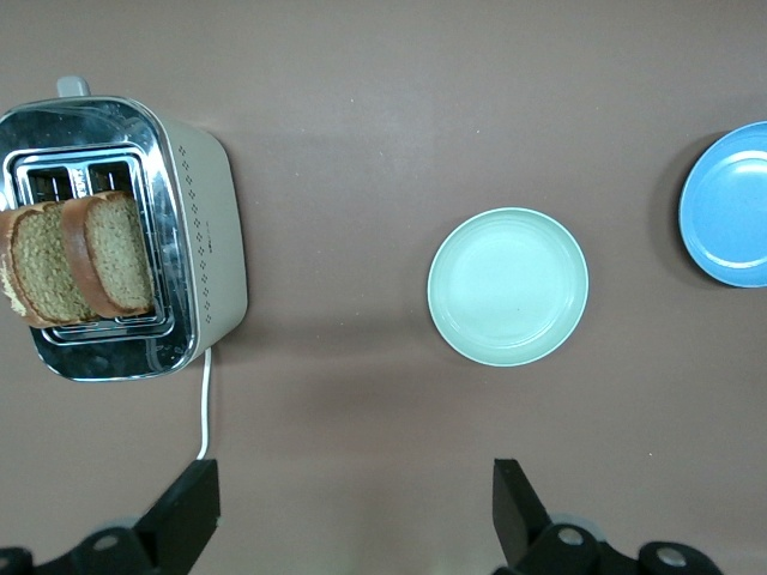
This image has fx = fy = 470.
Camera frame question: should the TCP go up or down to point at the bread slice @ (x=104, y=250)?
Should be up.
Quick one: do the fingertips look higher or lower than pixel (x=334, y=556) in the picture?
The fingertips are higher in the picture.
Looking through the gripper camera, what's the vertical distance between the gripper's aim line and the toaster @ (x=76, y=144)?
Just 166 mm up.
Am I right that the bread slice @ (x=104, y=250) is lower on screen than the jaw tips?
No.
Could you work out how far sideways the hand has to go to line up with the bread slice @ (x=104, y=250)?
My estimate is 219 mm to the left.
